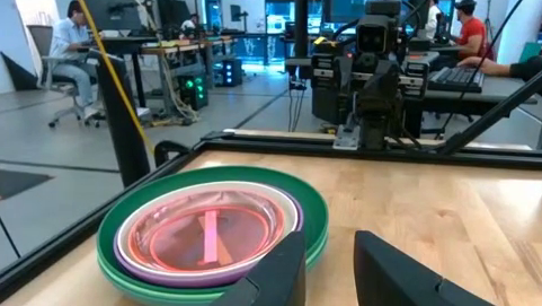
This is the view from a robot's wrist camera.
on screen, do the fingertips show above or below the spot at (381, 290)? Above.
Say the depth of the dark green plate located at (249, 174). 510 millimeters.
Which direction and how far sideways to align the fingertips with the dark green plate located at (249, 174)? Left 76 millimeters.
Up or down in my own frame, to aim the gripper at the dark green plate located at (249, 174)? Down.
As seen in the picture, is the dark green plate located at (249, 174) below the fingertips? No.
